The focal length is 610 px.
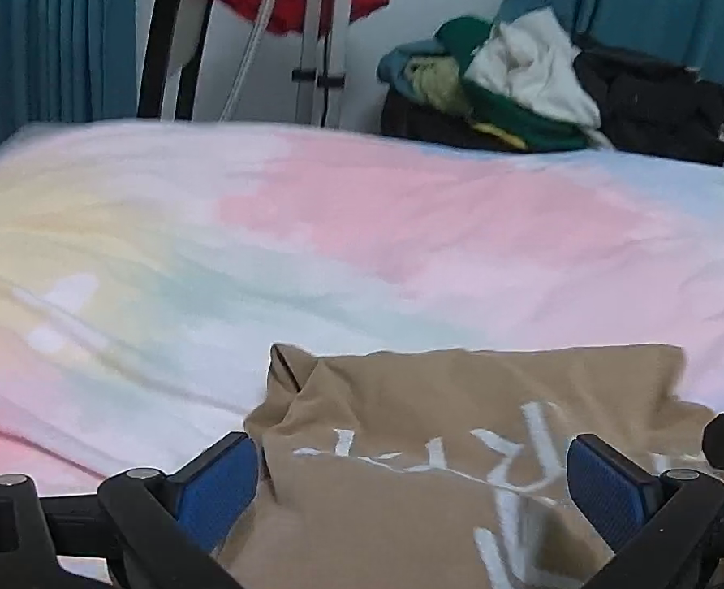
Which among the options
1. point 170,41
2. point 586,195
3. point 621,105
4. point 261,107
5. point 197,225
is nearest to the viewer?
point 197,225

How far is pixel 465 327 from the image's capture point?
0.39 metres

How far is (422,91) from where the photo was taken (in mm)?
1432

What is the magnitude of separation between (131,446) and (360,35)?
5.205 feet

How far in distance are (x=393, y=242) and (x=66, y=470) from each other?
11.80 inches

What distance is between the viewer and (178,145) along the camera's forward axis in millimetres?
530

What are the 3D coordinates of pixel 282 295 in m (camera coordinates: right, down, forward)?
(-0.052, 0.001, 0.395)

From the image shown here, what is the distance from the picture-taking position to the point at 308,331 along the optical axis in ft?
1.20

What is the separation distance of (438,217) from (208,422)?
0.29 meters

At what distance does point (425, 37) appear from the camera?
1.63m

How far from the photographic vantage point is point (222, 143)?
21.50 inches

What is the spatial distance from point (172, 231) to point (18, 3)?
1.58 m

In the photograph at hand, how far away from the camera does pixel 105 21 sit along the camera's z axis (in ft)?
4.98

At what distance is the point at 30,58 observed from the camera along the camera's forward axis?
1539 mm

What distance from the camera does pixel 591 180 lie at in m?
0.60

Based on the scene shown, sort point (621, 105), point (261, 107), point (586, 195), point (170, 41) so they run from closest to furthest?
1. point (586, 195)
2. point (170, 41)
3. point (621, 105)
4. point (261, 107)

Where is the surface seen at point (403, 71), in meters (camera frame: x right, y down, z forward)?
(0.099, -0.564, 1.470)

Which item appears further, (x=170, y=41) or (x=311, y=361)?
(x=170, y=41)

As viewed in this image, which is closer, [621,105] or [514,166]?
[514,166]

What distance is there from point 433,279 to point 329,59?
823 mm

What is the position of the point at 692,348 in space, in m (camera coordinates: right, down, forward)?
(0.243, 0.040, 0.400)

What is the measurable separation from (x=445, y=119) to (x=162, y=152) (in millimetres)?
995

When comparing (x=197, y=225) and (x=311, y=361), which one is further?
(x=197, y=225)
